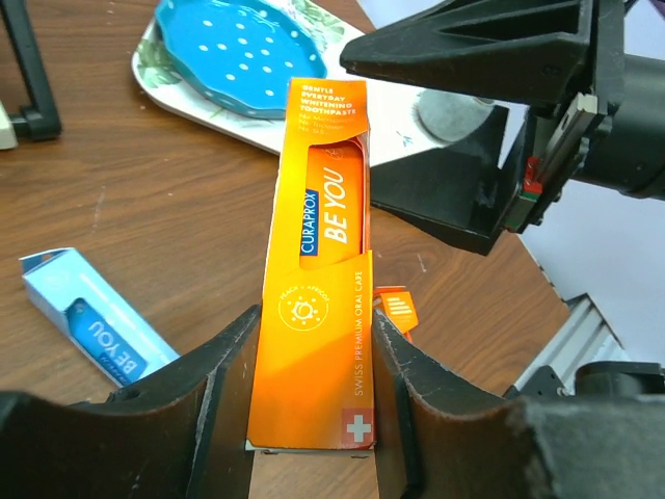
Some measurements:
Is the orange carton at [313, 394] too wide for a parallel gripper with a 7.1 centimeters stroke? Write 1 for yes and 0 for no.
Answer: 0
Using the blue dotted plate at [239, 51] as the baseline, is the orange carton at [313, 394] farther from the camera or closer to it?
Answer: closer
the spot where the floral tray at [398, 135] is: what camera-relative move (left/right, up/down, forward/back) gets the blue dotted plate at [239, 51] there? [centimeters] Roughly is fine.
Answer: right 20, then down 7, then forward 10
